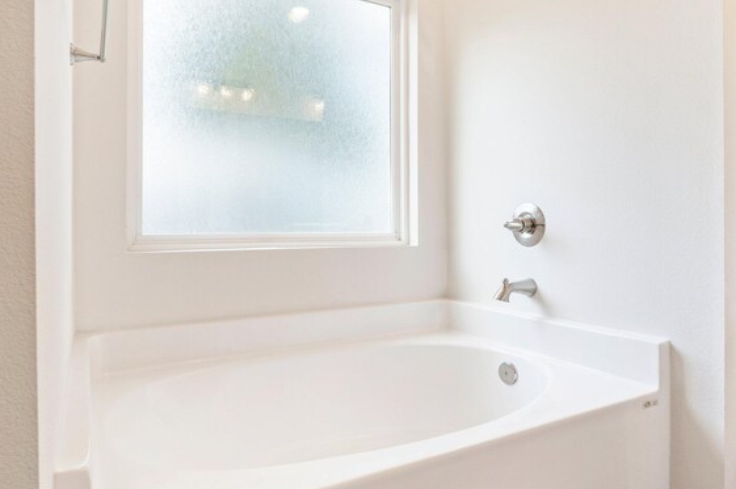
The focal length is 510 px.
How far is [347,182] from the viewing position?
81.8 inches

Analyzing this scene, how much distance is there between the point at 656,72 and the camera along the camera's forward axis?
4.52 ft

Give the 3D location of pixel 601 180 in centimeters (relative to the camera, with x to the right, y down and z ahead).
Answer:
(70, -19, 153)

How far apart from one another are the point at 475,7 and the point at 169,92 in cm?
121

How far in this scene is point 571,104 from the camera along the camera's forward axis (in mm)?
1618

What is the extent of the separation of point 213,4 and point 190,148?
0.52 m

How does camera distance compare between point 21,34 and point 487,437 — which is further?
point 487,437

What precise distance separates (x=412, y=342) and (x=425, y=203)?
597 millimetres

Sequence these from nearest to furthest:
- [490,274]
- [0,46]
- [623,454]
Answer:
[0,46] → [623,454] → [490,274]

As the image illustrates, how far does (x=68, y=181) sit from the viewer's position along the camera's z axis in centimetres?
123

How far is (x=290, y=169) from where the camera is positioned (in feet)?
6.38

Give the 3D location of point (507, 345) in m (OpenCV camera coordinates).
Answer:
(0.50, 0.37, 1.82)

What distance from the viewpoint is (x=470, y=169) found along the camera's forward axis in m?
2.05

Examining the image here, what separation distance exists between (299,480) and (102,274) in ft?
3.35

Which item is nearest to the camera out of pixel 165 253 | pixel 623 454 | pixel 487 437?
pixel 487 437

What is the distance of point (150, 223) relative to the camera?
1.69 meters

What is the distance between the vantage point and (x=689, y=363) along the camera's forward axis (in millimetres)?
1297

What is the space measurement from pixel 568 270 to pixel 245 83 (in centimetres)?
130

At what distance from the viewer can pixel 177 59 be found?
5.71 ft

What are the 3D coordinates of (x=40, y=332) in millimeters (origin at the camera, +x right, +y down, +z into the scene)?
(-342, 92, 531)

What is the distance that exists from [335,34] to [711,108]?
1370 millimetres

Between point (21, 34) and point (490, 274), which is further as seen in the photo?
point (490, 274)

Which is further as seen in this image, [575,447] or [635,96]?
[635,96]
